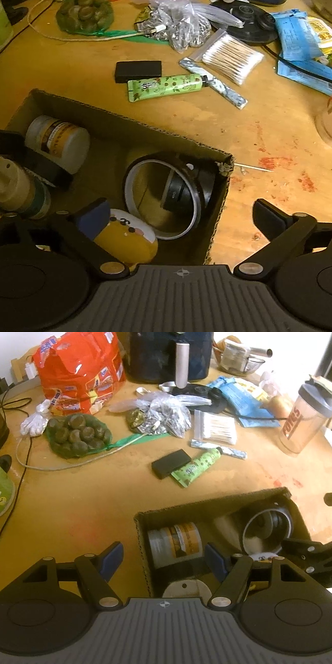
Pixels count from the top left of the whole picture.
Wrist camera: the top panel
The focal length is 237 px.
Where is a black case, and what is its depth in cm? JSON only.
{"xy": [139, 71], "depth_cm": 31.9}
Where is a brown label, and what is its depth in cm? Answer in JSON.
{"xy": [58, 137], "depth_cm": 21.7}
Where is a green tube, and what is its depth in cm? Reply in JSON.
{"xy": [166, 86], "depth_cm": 30.6}
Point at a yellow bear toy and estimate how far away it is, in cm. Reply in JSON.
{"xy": [124, 243], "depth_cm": 18.6}
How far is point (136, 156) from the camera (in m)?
0.268
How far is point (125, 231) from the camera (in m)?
0.192
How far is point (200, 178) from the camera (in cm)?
20.7
